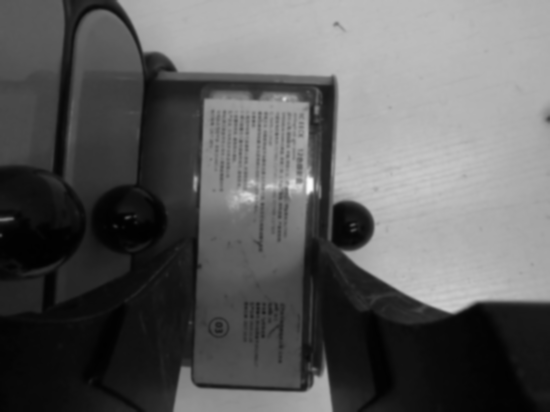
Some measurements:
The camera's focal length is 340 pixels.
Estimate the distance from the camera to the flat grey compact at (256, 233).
approx. 14.0 centimeters
